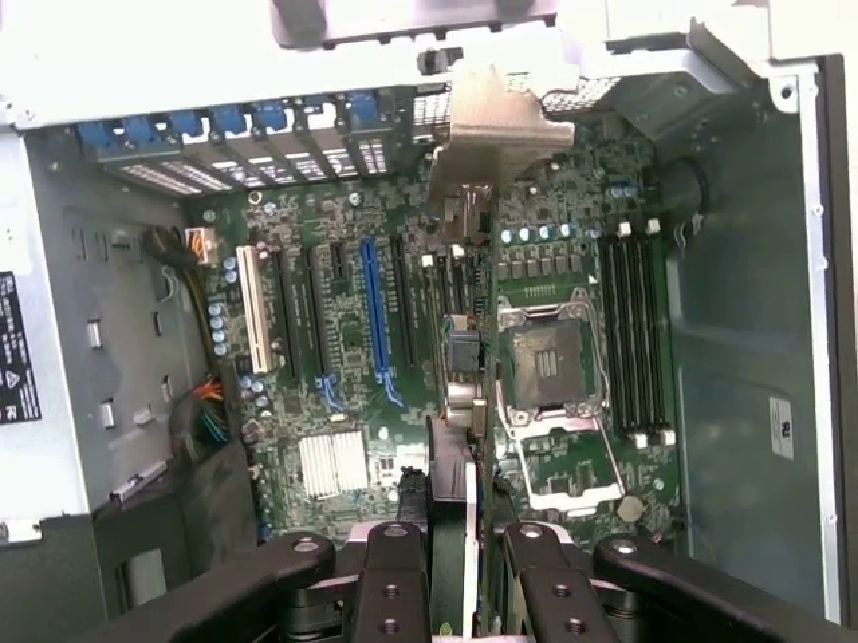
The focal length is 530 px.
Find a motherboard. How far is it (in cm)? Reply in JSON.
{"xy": [338, 287], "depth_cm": 36.6}
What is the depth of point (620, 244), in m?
0.366
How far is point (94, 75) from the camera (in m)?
0.208
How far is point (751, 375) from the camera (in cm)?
28.6
